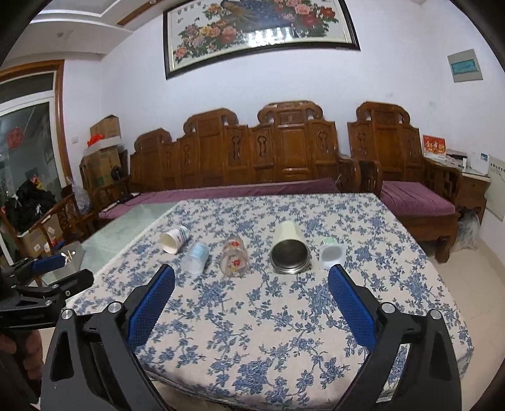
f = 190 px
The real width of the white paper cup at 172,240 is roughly 0.061 metres.
